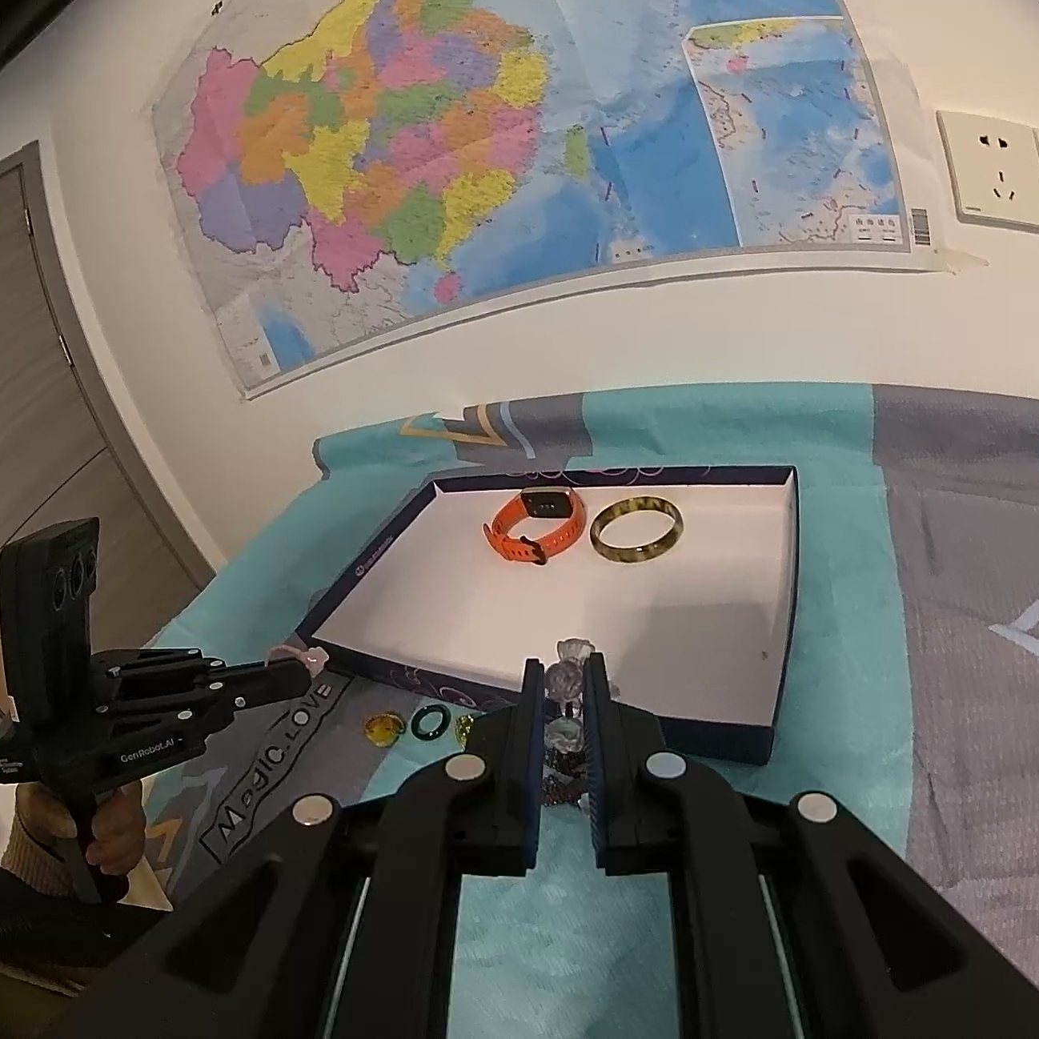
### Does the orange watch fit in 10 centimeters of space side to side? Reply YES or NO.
YES

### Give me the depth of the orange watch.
Around 36.7 centimeters

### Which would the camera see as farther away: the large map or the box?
The large map

